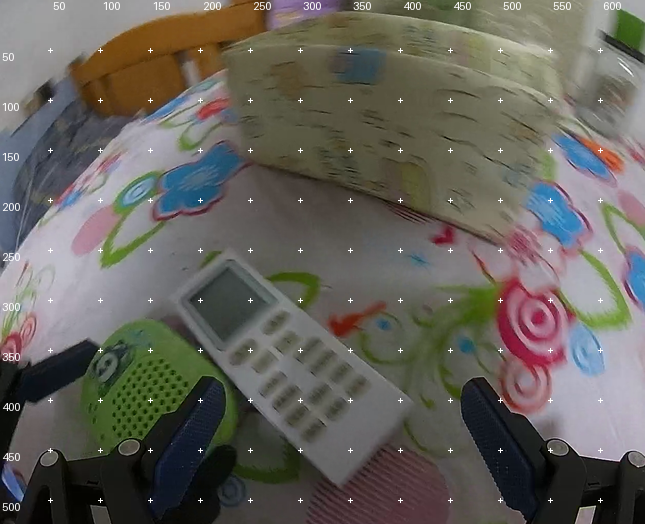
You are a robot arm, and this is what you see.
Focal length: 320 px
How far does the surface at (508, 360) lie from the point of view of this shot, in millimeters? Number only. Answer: 129
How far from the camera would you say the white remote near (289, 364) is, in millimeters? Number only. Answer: 122
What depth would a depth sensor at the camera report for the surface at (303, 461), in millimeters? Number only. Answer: 114
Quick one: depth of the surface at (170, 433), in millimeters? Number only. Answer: 73
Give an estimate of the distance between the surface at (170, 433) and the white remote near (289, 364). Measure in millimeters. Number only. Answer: 58
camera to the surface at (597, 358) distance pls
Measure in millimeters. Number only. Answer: 119
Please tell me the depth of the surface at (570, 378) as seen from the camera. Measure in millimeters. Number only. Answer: 117
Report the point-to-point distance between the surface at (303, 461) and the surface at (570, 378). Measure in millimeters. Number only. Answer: 138
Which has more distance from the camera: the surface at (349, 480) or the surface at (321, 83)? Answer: surface at (321, 83)
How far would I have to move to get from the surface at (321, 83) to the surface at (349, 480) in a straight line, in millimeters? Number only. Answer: 188
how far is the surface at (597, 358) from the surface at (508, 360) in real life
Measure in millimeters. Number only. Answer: 61
